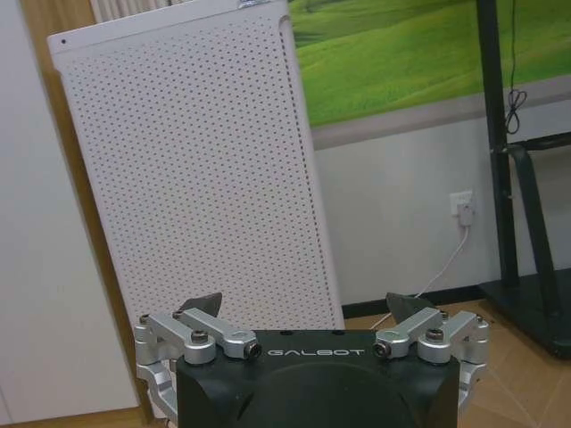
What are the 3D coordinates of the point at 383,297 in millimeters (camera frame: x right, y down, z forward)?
(388, 314, 1410)

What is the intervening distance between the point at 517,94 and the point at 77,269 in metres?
1.497

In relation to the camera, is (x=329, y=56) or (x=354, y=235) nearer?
(x=329, y=56)

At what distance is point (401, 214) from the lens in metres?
1.344

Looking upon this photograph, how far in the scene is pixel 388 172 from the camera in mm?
1317

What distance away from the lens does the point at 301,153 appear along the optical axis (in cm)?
81.5

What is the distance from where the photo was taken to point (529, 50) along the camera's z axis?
1.202m

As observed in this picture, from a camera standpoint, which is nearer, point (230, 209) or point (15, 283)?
point (230, 209)

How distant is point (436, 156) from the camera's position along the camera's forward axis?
4.240 feet

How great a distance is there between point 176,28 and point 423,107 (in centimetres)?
88.5

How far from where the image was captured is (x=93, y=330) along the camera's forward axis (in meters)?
0.964

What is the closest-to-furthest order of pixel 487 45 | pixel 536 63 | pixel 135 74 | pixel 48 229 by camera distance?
pixel 135 74, pixel 48 229, pixel 487 45, pixel 536 63

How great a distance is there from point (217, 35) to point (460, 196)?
101.8 centimetres

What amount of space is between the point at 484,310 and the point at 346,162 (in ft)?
2.449

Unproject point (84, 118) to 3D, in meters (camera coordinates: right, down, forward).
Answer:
(-0.481, -0.241, 0.830)

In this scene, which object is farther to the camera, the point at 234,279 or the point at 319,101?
the point at 319,101

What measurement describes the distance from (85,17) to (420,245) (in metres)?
1.385

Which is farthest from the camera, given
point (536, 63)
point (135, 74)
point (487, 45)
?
point (536, 63)

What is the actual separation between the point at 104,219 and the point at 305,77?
32.48 inches

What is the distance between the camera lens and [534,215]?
3.367 ft

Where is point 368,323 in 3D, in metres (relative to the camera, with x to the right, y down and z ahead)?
(0.316, 0.399, 1.345)

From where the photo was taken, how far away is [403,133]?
128.5cm

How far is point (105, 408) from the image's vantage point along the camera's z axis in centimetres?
101.5
